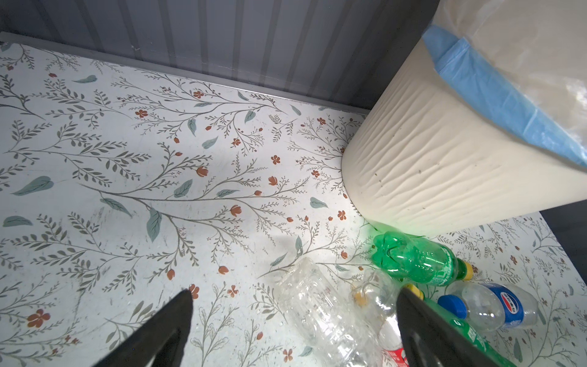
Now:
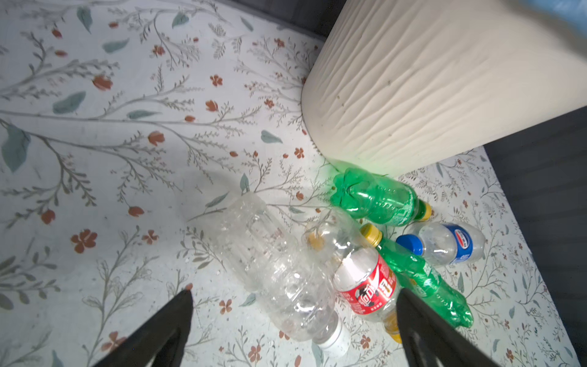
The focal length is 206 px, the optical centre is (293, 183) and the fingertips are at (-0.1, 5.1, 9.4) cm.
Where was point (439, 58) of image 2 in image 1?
[460, 161]
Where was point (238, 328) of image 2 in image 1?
out of view
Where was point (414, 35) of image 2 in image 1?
[438, 143]
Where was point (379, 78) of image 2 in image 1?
[411, 167]
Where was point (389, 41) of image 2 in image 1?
[417, 144]
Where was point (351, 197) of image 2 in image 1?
[391, 259]
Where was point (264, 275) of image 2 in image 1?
[319, 330]
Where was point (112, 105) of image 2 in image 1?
[208, 187]
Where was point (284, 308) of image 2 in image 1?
[338, 365]
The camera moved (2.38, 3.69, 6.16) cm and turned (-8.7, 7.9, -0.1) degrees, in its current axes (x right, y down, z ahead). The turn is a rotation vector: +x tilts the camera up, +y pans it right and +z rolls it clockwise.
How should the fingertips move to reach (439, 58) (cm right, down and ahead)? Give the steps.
Same point in image 1: (460, 161)
Lens distortion: small, but non-square pixels can throw off triangulation
Depth: about 15.8 cm
Right of the camera: about 11.1 cm
Down from the camera: about -9.0 cm
From the fingertips = (right, down, depth) - fingertips = (11.1, -9.0, 15.8) - (-0.1, 5.1, 9.4) = (11.2, -14.1, 6.4) cm
Between the fingers? no
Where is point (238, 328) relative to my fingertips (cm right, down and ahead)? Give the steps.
Same point in image 1: out of view, so can't triangulate
Depth: about 19.7 cm
Right of the camera: about -5.3 cm
Down from the camera: about 13.0 cm
From the fingertips = (right, down, depth) - fingertips = (-5.3, 13.0, 19.7) - (-0.1, 5.1, 9.4) = (-5.2, 7.9, 10.3) cm
Between the fingers? no
